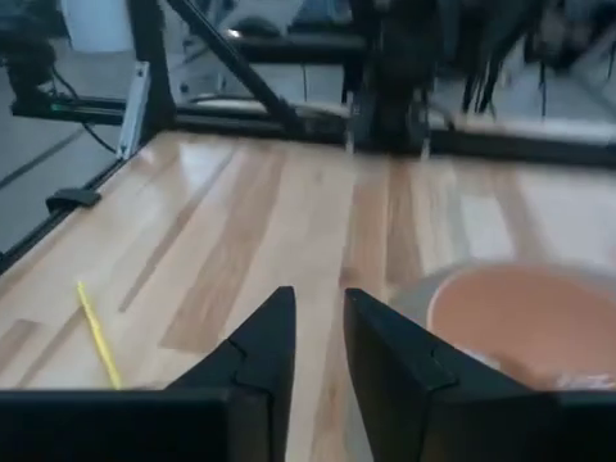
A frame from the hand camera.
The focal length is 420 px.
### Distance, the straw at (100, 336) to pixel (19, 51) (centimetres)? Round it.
About 56 cm.

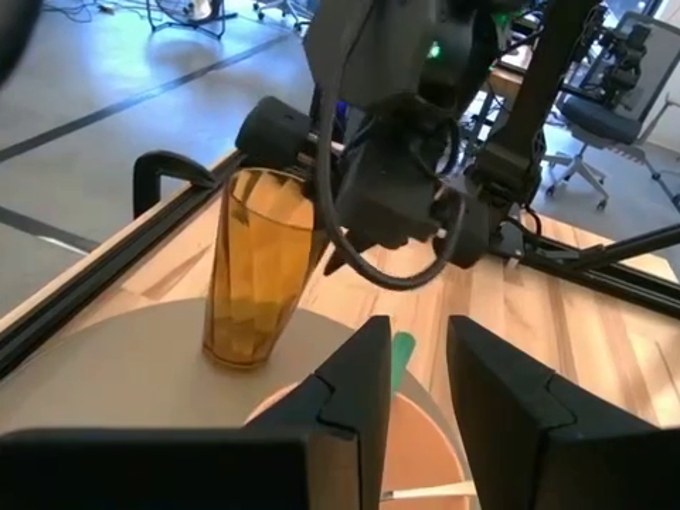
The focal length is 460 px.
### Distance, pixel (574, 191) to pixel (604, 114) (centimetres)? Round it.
About 54 cm.

